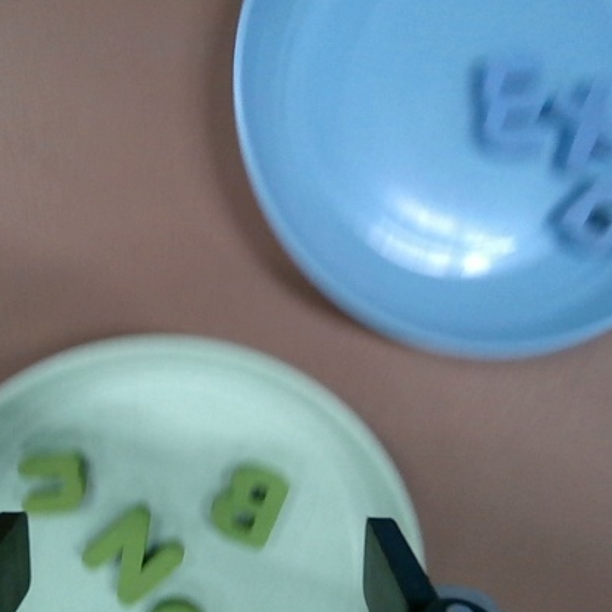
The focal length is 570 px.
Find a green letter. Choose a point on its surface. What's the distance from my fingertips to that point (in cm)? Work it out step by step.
Where the fingertips would meet: at (198, 544), depth ≈ 16.4 cm
Green letter: at (146, 565), depth ≈ 20.8 cm
Ahead = object depth − fingertip depth = 20.8 − 16.4 = 4.4 cm
Right of the fingertips ≈ -2.2 cm
Down from the fingertips ≈ 2.5 cm
Distance = √(ahead² + right² + down²) = √(4.4² + (-2.2)² + 2.5²) = 5.5 cm
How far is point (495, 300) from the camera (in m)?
0.212
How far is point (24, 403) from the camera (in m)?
0.202
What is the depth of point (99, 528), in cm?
21.2
